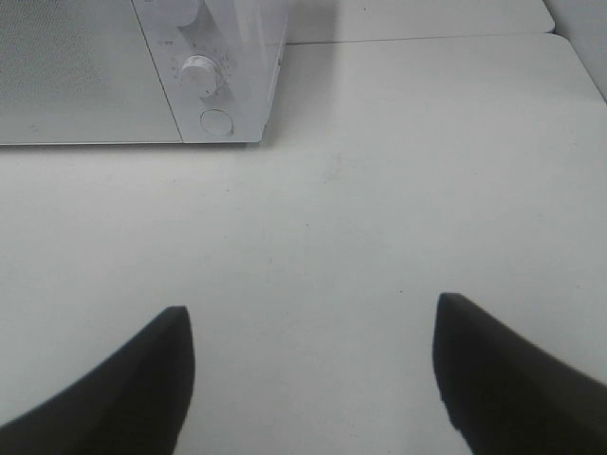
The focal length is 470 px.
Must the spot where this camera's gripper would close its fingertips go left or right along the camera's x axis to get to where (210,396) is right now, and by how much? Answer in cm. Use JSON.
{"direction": "left", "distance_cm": 7.1}

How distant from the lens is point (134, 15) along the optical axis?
43.8cm

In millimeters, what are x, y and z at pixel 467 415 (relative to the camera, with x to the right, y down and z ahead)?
(37, 46, 108)

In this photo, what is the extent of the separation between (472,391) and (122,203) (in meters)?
0.462

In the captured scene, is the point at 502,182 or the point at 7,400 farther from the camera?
the point at 502,182

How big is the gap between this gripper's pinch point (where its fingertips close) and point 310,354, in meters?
0.269

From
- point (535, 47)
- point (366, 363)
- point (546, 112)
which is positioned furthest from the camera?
point (535, 47)

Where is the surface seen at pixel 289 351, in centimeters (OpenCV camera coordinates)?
(-1.1, 11.2, 37.9)

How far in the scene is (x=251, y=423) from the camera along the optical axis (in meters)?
0.344

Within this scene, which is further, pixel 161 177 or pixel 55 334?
pixel 161 177

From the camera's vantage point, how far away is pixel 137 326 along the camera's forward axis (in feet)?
0.321

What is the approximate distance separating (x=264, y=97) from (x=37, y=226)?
27.5 centimetres

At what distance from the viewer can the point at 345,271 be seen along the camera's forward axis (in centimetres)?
42.6

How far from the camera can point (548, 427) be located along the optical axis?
8.0 centimetres

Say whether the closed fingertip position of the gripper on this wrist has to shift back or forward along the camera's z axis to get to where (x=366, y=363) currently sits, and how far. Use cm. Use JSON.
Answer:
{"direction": "forward", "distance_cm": 24.7}

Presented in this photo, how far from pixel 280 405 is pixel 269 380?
21mm

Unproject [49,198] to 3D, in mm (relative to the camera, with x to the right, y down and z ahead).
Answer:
(-274, -13, 517)

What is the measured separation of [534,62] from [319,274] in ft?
1.419

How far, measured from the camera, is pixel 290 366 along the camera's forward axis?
371mm

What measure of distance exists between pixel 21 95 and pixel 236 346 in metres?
0.369

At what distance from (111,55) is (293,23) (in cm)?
34.7

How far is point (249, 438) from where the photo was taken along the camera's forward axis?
33.8 centimetres

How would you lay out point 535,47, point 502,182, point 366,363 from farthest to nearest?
point 535,47 → point 502,182 → point 366,363

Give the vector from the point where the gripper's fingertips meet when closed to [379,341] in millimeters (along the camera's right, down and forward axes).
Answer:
(60, 73, 257)

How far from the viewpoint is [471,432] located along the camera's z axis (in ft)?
0.347

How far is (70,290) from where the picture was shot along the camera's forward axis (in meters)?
0.434

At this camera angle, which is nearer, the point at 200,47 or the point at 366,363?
the point at 366,363
